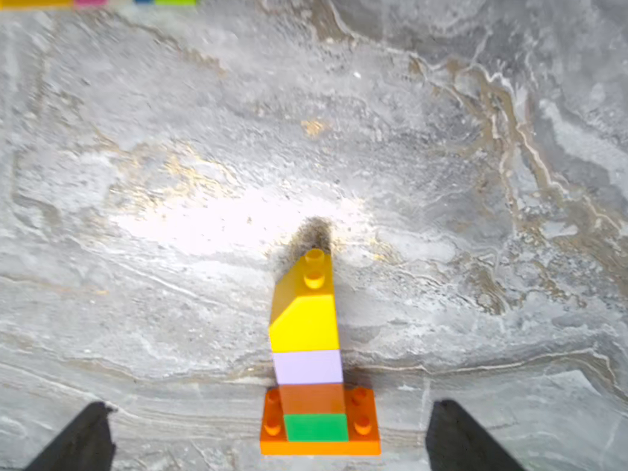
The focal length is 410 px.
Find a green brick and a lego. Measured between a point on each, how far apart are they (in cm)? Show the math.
Green brick: pixel (310, 427), depth ≈ 20.9 cm
Lego: pixel (302, 322), depth ≈ 18.4 cm
Difference across the image ≈ 5.9 cm
Depth difference = 20.9 - 18.4 = 2.5 cm
Straight-line distance = √(difference across the image² + depth difference²) = √(5.9² + 2.5²) = 6.4 cm
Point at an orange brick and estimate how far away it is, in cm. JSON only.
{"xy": [362, 445], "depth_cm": 21.1}
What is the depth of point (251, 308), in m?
0.22
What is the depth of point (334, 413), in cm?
20.4
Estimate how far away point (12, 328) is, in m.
0.25
